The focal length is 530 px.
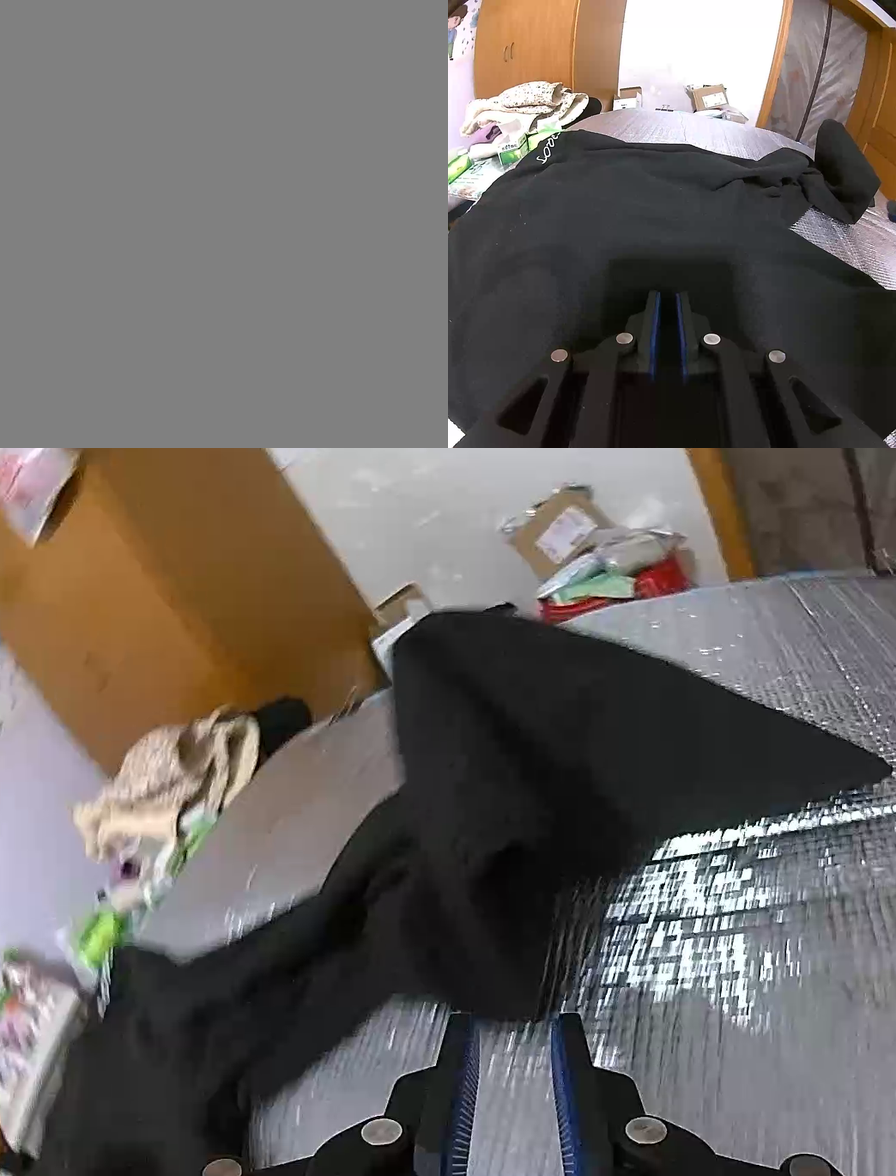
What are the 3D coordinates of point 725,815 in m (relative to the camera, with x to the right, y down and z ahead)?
(0.104, -0.001, 0.182)

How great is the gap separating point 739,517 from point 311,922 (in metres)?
1.25

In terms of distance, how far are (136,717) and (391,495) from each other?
858 mm

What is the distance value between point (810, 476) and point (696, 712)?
146.3cm

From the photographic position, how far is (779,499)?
3.455 ft

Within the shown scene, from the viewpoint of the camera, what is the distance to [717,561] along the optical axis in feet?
3.41

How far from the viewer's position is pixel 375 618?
1480 millimetres

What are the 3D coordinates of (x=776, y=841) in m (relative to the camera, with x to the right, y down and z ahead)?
(0.118, 0.007, 0.166)

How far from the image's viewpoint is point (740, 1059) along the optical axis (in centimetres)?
11.9

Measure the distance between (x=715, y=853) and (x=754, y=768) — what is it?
0.04 metres

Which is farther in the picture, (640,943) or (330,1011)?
(330,1011)

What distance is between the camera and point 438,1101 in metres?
0.08

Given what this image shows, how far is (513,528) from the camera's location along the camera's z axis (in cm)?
109.2

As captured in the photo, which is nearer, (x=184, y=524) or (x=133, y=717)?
(x=184, y=524)

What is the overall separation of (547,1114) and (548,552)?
1146 mm

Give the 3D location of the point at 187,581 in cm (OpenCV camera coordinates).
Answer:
(-57.2, -50.8, 97.4)

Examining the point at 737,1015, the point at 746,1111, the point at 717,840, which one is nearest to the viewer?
the point at 746,1111

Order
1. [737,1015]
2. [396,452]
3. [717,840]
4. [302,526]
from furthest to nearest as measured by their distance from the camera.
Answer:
1. [302,526]
2. [396,452]
3. [717,840]
4. [737,1015]

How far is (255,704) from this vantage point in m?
1.12

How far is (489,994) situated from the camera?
175 millimetres

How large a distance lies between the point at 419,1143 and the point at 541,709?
0.15 meters

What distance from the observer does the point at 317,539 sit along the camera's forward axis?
132.7 centimetres

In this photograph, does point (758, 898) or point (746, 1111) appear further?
point (758, 898)
